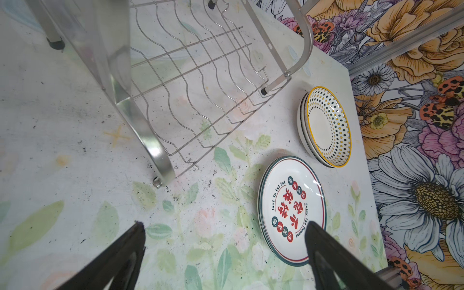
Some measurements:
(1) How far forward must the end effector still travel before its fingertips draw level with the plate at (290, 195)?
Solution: Projected onto the approach axis, the distance from the fingertips to the plate at (290, 195) comes to 0.208 meters.
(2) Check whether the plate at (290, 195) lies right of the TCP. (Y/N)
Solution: Y
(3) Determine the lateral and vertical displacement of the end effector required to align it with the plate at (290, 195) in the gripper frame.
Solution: Aligning the claw with the plate at (290, 195) in the tool frame takes 0.142 meters right and 0.178 meters down.
